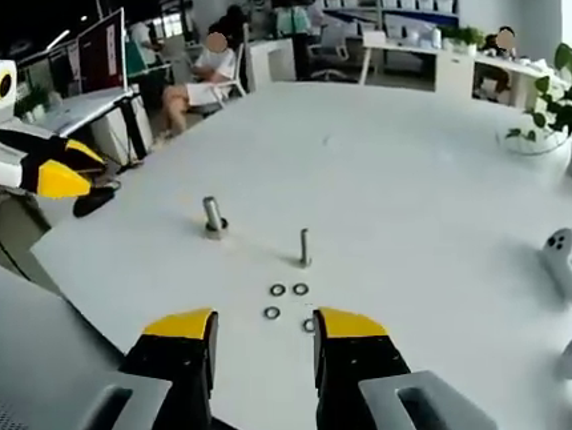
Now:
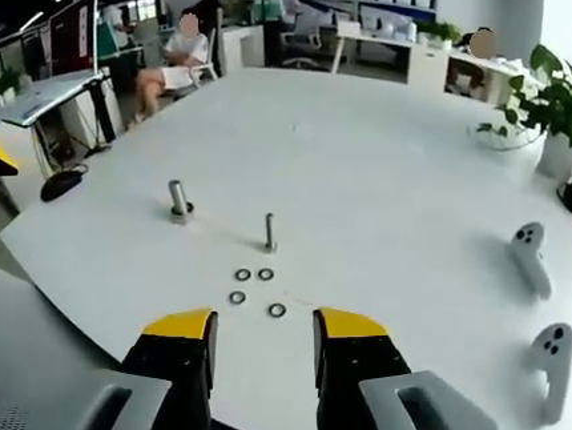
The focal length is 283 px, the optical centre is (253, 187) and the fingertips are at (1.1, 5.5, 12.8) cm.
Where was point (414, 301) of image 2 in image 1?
[443, 312]
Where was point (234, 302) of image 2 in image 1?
[268, 317]
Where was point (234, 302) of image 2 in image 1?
[269, 317]
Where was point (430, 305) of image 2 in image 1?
[459, 316]
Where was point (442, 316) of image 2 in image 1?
[470, 326]
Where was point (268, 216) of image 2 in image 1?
[302, 231]
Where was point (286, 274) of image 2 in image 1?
[321, 289]
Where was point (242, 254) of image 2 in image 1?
[277, 270]
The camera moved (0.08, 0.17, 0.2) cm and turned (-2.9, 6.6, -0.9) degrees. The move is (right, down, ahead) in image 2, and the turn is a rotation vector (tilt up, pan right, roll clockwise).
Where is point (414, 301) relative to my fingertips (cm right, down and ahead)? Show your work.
Same point in image 1: (443, 312)
Lens distortion: too large to triangulate
Depth: about 26.4 cm
Right of the camera: about 18.2 cm
Down from the camera: about 12.9 cm
Offset = (right, down, depth) - fingertips = (18.2, 12.9, 26.4) - (1.1, 5.5, 12.8) = (17.1, 7.4, 13.6) cm
Between the fingers? no
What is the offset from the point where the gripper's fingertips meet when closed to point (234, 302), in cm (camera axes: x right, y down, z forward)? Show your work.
Same point in image 1: (268, 317)
Lens distortion: small
Corrected for the turn = (268, 317) rotated by (2.9, -6.6, 0.9) degrees = (233, 300)
Parallax in y = 300 - 302 = -2 px, too small to triangulate
Depth: about 29.2 cm
Right of the camera: about -2.2 cm
Down from the camera: about 12.6 cm
Offset = (right, down, depth) - fingertips = (-2.2, 12.6, 29.2) - (1.1, 5.5, 12.8) = (-3.3, 7.1, 16.4) cm
Between the fingers? no
